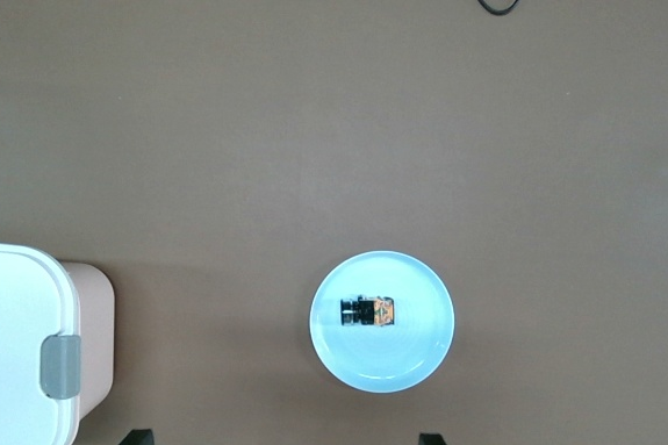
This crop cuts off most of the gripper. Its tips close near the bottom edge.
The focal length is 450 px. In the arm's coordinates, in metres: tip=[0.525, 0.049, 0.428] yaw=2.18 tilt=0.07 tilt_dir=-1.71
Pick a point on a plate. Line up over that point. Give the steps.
Plate: at (375, 357)
Going straight down, the gripper lands at: (326, 305)
Offset right in the picture ~ 0.064 m
Offset up in the picture ~ -0.070 m
Picture right, in the arm's axes = (cos(yaw), sin(yaw)) = (cos(2.18), sin(2.18)) = (-0.572, 0.820)
Picture up, in the arm's axes = (-sin(yaw), cos(yaw)) = (-0.820, -0.572)
Move = offset right * picture right + offset up * picture up = 0.064 * (-0.572, 0.820) + (-0.070) * (-0.820, -0.572) = (0.021, 0.093) m
Goal = tip + move = (0.525, 0.049) + (0.021, 0.093) = (0.546, 0.142) m
Distance to move = sqrt(0.021**2 + 0.093**2) = 0.095 m
Lined up already (within 0.02 m)? 0.095 >= 0.02, so no
